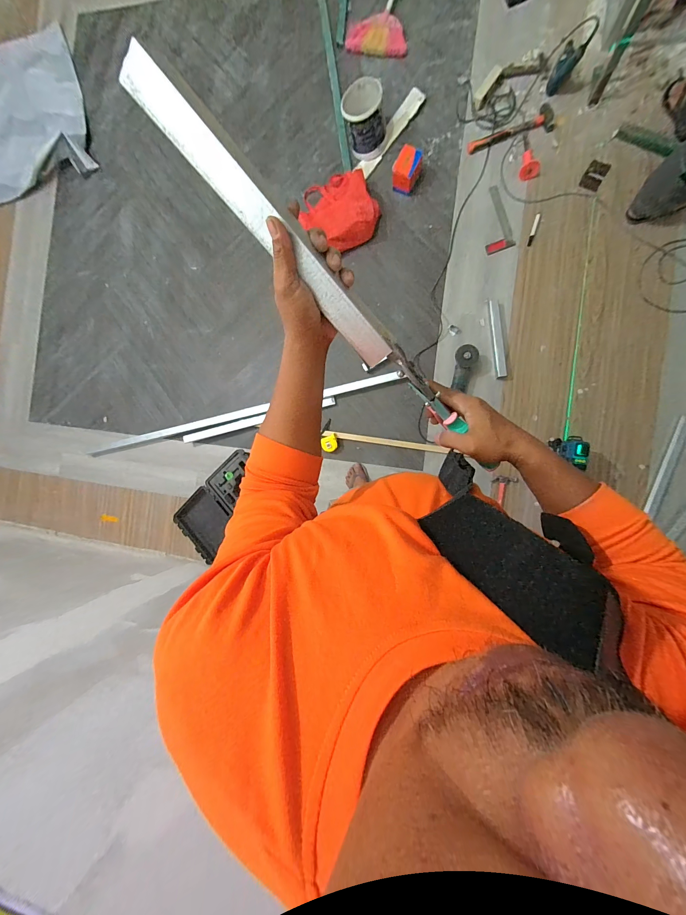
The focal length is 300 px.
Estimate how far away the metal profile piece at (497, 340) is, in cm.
137.6
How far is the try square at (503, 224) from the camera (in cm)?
137.9
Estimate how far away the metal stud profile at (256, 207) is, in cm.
33.1
